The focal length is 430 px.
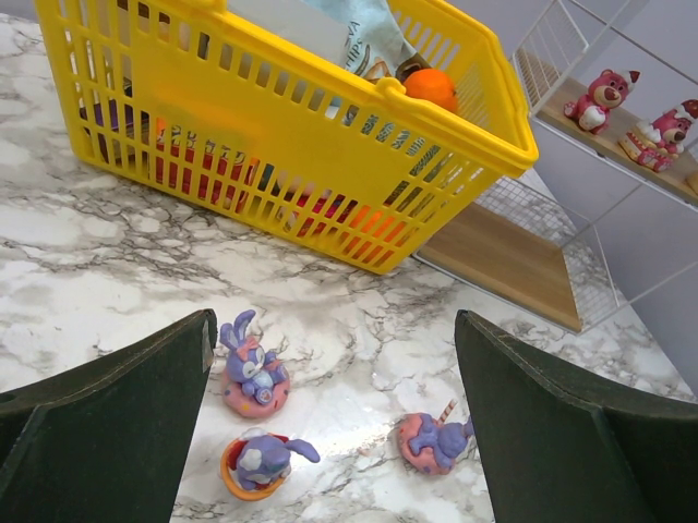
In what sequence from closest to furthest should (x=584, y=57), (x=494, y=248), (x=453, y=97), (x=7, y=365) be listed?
1. (x=7, y=365)
2. (x=584, y=57)
3. (x=453, y=97)
4. (x=494, y=248)

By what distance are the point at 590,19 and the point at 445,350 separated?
724 mm

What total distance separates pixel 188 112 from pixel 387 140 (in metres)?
0.181

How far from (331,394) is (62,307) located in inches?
10.00

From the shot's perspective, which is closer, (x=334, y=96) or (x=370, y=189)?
(x=334, y=96)

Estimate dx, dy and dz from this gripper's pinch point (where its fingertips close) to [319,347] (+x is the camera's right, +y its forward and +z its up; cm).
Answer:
(-2.8, 30.2, -6.6)

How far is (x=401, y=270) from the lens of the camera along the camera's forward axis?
577 mm

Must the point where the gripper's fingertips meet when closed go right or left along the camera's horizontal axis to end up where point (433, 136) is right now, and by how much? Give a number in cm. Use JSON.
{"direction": "right", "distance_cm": 7.5}

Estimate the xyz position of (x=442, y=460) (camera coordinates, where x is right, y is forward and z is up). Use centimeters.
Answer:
(8.4, 39.4, -18.0)

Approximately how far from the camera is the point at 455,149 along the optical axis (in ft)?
1.193

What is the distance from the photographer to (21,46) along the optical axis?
1.720 ft

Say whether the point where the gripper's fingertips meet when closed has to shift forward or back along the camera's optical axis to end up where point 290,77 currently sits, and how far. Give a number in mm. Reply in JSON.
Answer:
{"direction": "forward", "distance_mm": 191}

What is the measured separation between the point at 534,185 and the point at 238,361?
0.800m

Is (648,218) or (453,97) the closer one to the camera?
(453,97)

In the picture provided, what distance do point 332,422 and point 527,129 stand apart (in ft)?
1.106

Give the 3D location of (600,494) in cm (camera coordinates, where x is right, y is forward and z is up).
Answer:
(3.8, 6.5, -3.5)

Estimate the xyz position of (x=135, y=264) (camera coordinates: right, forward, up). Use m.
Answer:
(-0.213, 0.418, 0.002)

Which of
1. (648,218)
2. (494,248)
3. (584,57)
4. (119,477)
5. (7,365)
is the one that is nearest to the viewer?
(119,477)

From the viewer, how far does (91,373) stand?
91 mm

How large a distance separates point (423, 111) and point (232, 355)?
9.96 inches

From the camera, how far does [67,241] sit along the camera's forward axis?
40.3 centimetres

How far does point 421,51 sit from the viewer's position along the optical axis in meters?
0.589

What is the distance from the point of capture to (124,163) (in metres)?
0.445

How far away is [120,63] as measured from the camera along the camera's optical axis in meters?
0.355

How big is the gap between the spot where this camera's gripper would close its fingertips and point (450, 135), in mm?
256

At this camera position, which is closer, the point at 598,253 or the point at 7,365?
the point at 7,365

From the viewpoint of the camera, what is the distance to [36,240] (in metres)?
0.391
